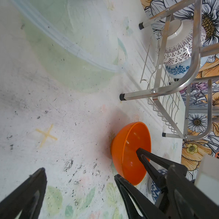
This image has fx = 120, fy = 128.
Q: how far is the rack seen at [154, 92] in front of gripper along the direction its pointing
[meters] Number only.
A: 0.158
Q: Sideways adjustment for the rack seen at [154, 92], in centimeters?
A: 9.4 right
